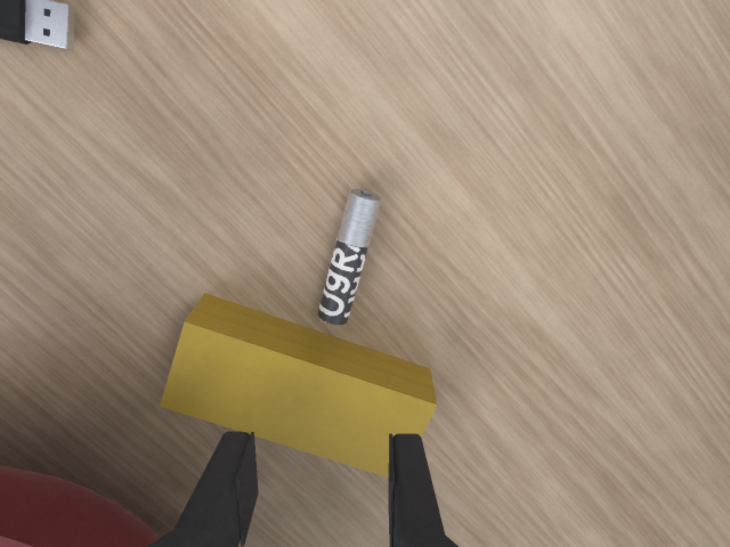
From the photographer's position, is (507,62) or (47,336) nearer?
(507,62)

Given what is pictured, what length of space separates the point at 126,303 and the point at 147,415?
45mm

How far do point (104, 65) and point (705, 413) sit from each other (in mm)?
235

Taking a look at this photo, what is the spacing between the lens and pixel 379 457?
8.01 inches

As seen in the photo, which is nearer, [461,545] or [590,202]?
[590,202]

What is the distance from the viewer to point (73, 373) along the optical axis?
0.22 meters

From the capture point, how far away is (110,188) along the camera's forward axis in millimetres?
197

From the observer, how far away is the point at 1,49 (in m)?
0.18

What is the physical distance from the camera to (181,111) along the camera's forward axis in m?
0.19

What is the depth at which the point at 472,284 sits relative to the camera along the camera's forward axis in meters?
0.21

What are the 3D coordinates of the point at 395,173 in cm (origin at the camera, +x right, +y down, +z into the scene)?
(1.0, -3.2, 19.4)

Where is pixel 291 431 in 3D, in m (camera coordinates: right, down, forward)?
(-0.024, 0.052, 0.200)

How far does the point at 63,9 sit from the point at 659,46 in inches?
6.75

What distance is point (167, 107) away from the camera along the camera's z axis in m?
0.19

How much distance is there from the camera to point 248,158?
0.19 m

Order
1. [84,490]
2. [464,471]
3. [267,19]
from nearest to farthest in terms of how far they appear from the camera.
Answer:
1. [267,19]
2. [84,490]
3. [464,471]

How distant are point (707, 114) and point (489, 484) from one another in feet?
0.49
